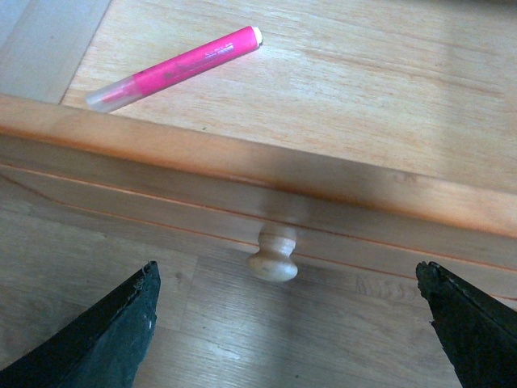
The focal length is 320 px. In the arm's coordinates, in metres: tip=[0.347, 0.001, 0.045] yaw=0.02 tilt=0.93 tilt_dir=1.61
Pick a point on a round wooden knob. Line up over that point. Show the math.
Round wooden knob: at (273, 255)
Spot straight below the gripper: (268, 321)
Gap right in the image: about -0.003 m
Gap up in the image: about 0.014 m
Image right, in the arm's axes = (cos(yaw), sin(yaw)) = (cos(0.02), sin(0.02)) = (1.000, 0.020)
Image up, in the arm's axes = (-sin(yaw), cos(yaw)) = (-0.020, 1.000)
Move = gap right * image right + gap up * image up = -0.003 * (1.000, 0.020) + 0.014 * (-0.020, 1.000) = (-0.003, 0.014) m
Target = tip + move = (0.347, 0.001) + (-0.003, 0.014) = (0.344, 0.015) m
Distance to move = sqrt((-0.003)^2 + 0.014^2) = 0.014 m
Lined up before moving (within 0.02 m)? 0.014 < 0.02, so yes
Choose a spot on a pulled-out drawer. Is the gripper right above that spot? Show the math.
Pulled-out drawer: at (339, 185)
Spot straight below the gripper: (268, 321)
Gap right in the image: about 0.013 m
Gap up in the image: about 0.019 m
Image right, in the arm's axes = (cos(yaw), sin(yaw)) = (cos(0.02), sin(0.02)) = (1.000, 0.020)
Image up, in the arm's axes = (-sin(yaw), cos(yaw)) = (-0.020, 1.000)
Move = gap right * image right + gap up * image up = 0.013 * (1.000, 0.020) + 0.019 * (-0.020, 1.000) = (0.013, 0.019) m
Target = tip + move = (0.347, 0.001) + (0.013, 0.019) = (0.360, 0.020) m
Distance to move = sqrt(0.013^2 + 0.019^2) = 0.023 m
Lined up (within 0.02 m)? 0.023 >= 0.02, so no
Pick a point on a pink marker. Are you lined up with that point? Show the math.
Pink marker: at (174, 68)
Spot straight below the gripper: (268, 321)
Gap right in the image: about -0.070 m
Gap up in the image: about 0.148 m
Image right, in the arm's axes = (cos(yaw), sin(yaw)) = (cos(0.02), sin(0.02)) = (1.000, 0.020)
Image up, in the arm's axes = (-sin(yaw), cos(yaw)) = (-0.020, 1.000)
Move = gap right * image right + gap up * image up = -0.070 * (1.000, 0.020) + 0.148 * (-0.020, 1.000) = (-0.073, 0.147) m
Target = tip + move = (0.347, 0.001) + (-0.073, 0.147) = (0.274, 0.148) m
Distance to move = sqrt((-0.073)^2 + 0.147^2) = 0.164 m
Lined up (within 0.02 m)? 0.164 >= 0.02, so no
